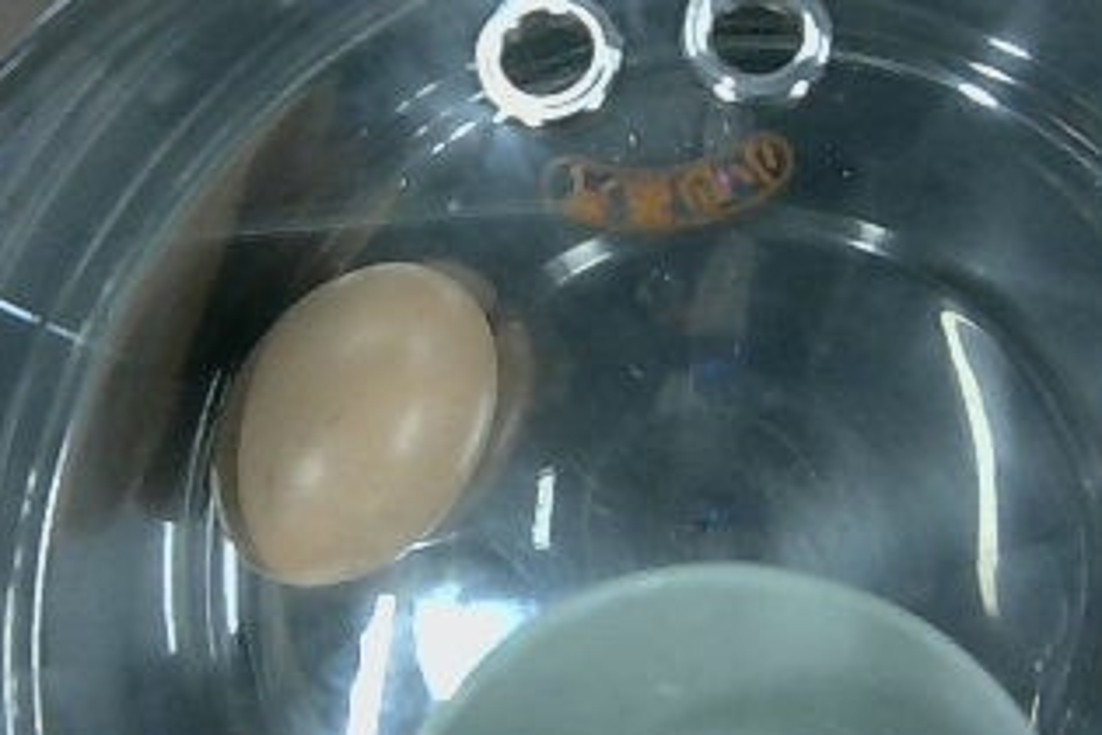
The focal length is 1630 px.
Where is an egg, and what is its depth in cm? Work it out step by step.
Location: (369, 393)
Endpoints: (322, 583), (402, 264)
Apparent size = √((402 - 322)² + (583 - 264)²) = 329 px
True size ≈ 5.4 cm
Distance from the camera = focal length · true size / apparent size = 1630 · 5.4 / 329 = 26.8 cm
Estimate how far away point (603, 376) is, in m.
0.286
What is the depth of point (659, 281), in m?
0.285
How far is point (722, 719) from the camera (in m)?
0.154
